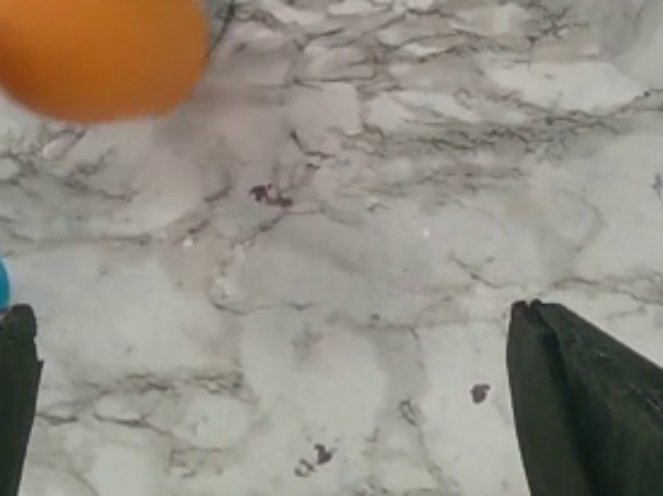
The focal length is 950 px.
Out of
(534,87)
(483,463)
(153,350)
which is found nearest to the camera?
(483,463)

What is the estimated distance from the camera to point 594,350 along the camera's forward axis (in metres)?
0.120

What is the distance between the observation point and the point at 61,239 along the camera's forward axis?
0.526 metres

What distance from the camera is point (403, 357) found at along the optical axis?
44.4 cm

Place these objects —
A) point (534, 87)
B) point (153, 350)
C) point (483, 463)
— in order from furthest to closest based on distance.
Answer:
1. point (153, 350)
2. point (534, 87)
3. point (483, 463)

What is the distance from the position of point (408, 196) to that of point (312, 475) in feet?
0.460

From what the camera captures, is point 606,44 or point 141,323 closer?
point 606,44

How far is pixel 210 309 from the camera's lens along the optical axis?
0.484m

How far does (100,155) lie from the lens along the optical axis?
1.740ft

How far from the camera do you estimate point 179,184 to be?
0.508 meters

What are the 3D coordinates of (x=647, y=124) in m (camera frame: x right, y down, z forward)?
(0.144, -0.057, 0.430)

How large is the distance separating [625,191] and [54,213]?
0.308 m

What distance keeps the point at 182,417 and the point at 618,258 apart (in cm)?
22.4

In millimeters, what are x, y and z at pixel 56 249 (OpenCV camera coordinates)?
(-154, 0, 526)

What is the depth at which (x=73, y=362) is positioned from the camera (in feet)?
1.657

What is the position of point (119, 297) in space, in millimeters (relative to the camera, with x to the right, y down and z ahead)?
(-113, 26, 504)

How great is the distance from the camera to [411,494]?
0.428 meters

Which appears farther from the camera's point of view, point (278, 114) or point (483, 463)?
point (278, 114)

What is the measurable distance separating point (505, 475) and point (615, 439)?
32.5 centimetres

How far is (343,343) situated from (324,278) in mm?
34

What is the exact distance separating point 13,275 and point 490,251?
27.0 cm

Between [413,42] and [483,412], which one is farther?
[413,42]

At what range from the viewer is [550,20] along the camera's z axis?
1.498 feet
